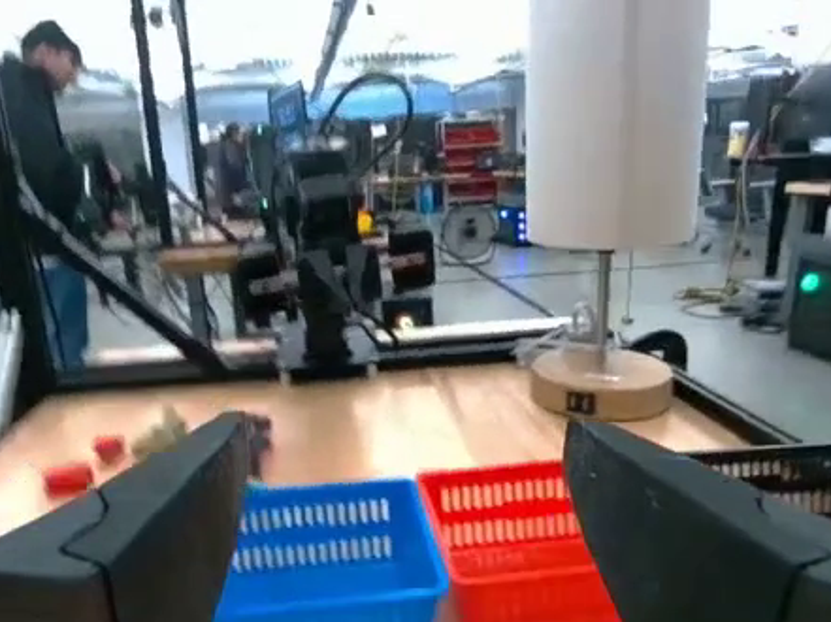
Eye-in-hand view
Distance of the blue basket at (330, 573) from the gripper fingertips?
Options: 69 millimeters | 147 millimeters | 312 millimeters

312 millimeters

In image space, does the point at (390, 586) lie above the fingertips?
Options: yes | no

no

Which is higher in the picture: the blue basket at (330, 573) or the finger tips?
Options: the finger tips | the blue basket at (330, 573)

the finger tips

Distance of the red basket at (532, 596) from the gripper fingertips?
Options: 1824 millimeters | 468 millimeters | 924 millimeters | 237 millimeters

237 millimeters

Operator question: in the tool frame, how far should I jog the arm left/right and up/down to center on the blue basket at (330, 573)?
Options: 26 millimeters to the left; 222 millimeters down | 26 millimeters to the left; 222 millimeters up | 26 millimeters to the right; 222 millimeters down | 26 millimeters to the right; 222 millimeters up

26 millimeters to the left; 222 millimeters down

